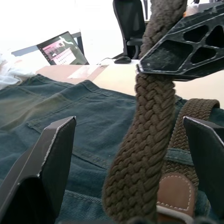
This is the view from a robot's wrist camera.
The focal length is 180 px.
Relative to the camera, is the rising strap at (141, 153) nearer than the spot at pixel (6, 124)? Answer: Yes
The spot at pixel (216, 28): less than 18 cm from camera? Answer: Yes
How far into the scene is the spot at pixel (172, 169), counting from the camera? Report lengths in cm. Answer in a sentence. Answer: From the viewpoint of this photo, the spot at pixel (172, 169) is 16.0 cm away.
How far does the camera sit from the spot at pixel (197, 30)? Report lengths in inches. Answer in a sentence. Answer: From where the picture was taken, the spot at pixel (197, 30) is about 3.1 in away.
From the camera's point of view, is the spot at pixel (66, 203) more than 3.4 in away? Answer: Yes
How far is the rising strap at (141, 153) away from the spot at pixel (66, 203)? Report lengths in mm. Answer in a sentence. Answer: Going straight from the rising strap at (141, 153) to the spot at pixel (66, 203) covers 111 mm.
